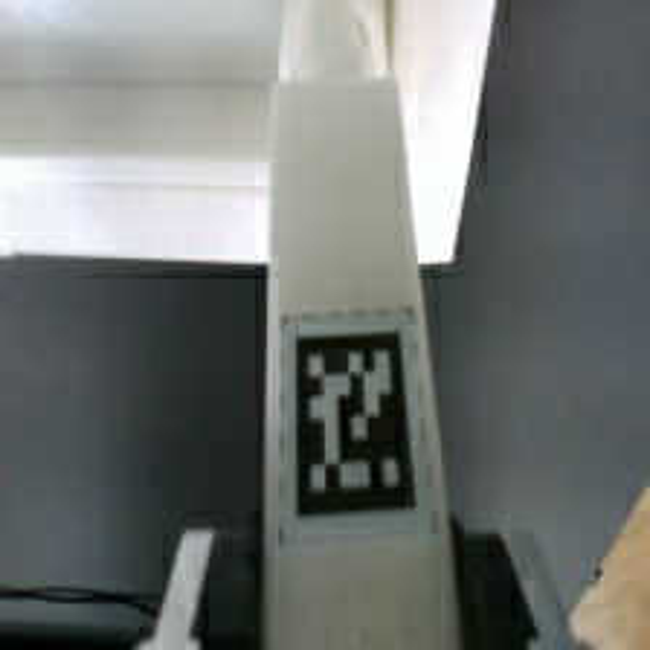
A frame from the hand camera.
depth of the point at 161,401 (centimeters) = 26.9
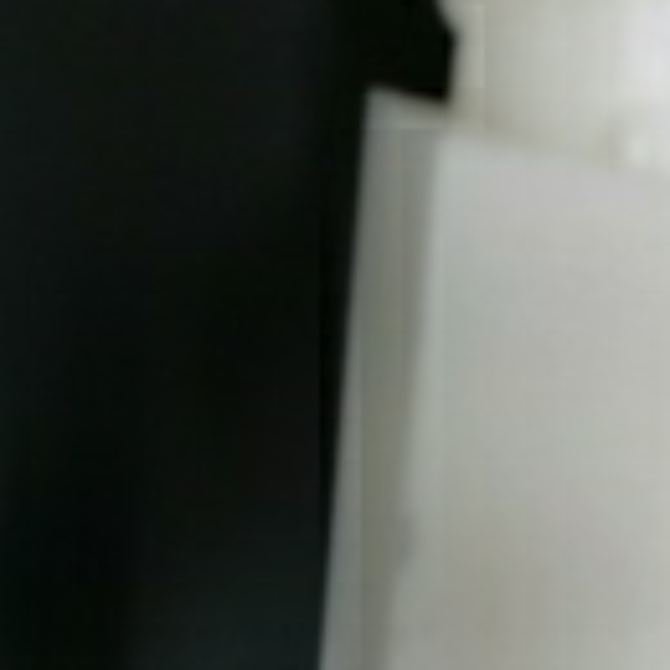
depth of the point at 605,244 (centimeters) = 6.6
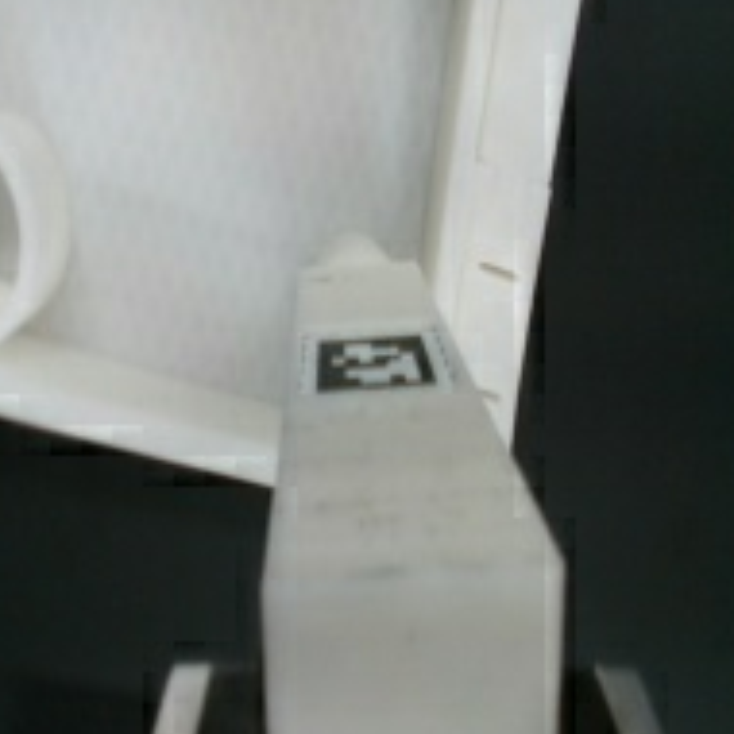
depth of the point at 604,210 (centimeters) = 19.8
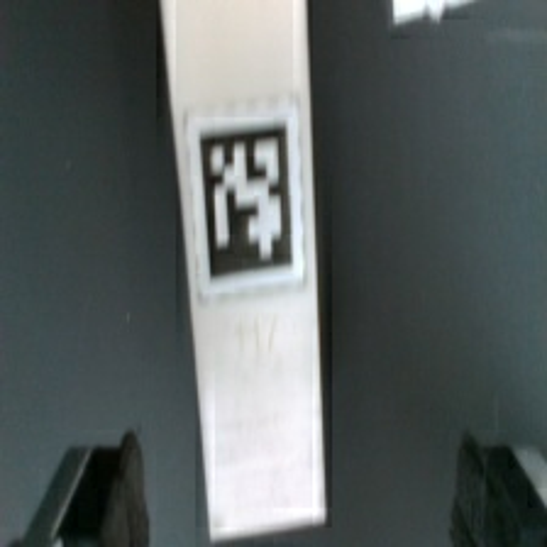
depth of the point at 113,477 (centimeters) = 7.5
